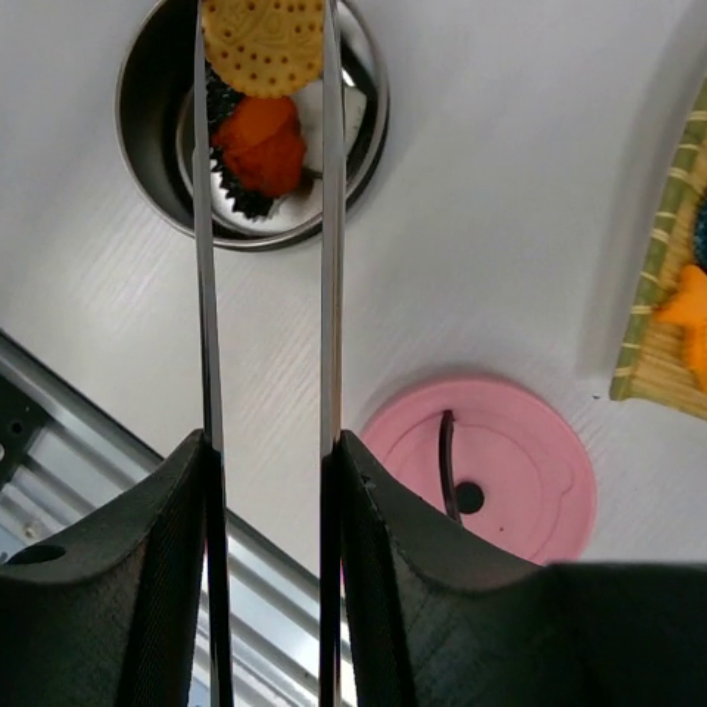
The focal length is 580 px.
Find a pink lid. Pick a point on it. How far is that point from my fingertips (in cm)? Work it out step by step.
Where the fingertips would meet: at (272, 436), depth ≈ 14.9 cm
Pink lid: at (517, 455), depth ≈ 28.7 cm
Ahead = object depth − fingertip depth = 28.7 − 14.9 = 13.8 cm
Right of the fingertips ≈ 11.9 cm
Down from the fingertips ≈ 2.8 cm
Straight-line distance = √(ahead² + right² + down²) = √(13.8² + 11.9² + 2.8²) = 18.4 cm
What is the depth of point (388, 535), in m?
0.081
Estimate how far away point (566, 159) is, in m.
0.279
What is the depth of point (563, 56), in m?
0.273
